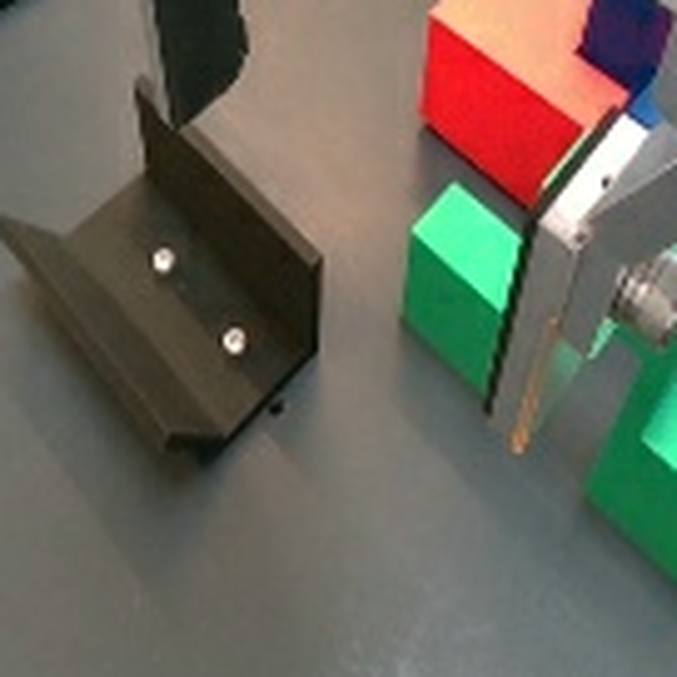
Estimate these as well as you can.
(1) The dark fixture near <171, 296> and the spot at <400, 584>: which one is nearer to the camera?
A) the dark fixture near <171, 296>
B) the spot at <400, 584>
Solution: B
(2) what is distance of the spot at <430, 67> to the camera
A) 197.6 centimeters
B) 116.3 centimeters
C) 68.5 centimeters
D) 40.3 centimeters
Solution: D
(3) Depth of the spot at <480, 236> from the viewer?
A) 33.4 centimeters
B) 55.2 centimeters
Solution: A
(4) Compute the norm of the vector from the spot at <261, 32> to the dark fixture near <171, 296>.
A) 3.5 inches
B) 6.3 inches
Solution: B
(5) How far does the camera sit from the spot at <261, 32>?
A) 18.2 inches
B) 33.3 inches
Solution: A
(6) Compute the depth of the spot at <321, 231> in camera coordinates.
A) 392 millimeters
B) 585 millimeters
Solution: A
